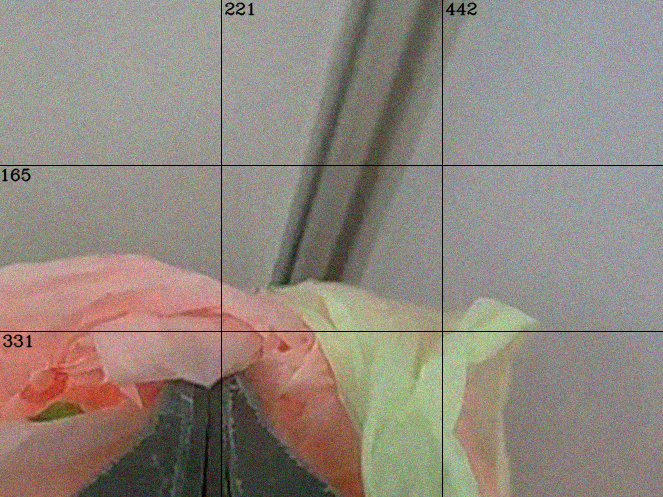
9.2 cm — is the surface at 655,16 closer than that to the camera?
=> No
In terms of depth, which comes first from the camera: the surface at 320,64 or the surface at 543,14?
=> The surface at 543,14
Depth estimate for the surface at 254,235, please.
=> ~38.6 cm
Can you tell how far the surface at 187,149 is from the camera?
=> ~33.9 cm
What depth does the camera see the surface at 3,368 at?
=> ~15.9 cm
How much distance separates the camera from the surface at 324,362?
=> ~15.5 cm
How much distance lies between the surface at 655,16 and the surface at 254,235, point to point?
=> ~20.8 cm
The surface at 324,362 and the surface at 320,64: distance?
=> ~19.6 cm
